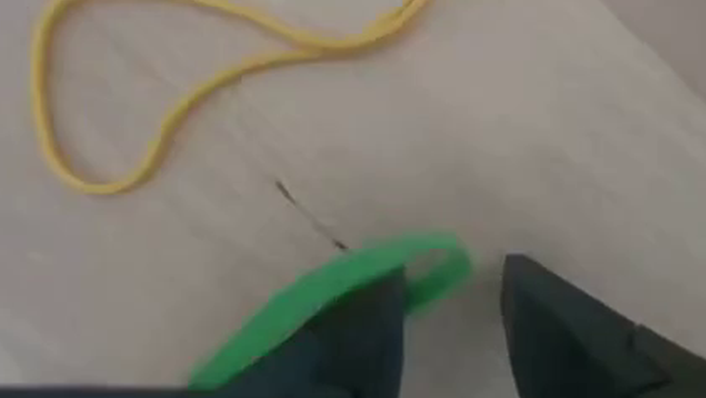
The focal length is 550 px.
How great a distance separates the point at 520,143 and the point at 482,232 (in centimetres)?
1.8

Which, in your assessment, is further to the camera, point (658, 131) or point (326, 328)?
point (658, 131)

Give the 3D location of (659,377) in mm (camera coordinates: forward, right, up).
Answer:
(59, 35, -20)

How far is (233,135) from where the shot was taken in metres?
0.11

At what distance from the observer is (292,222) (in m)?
0.10

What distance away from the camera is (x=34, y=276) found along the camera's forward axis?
10.9cm

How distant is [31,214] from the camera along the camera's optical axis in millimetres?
110

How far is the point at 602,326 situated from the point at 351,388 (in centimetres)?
3.7

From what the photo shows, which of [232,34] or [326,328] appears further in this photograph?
[232,34]

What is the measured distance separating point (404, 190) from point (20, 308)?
0.252ft

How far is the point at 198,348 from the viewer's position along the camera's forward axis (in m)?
0.10

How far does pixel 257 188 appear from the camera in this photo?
10.5cm

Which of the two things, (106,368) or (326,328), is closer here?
(326,328)

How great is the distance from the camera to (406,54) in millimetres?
104

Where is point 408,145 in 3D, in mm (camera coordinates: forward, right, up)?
(103, 11, 10)

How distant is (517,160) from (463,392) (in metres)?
0.04

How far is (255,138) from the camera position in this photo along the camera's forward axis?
106 mm

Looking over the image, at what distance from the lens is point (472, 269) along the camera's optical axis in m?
0.10

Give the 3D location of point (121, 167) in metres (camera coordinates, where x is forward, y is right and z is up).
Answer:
(0.109, -0.044, 0.006)
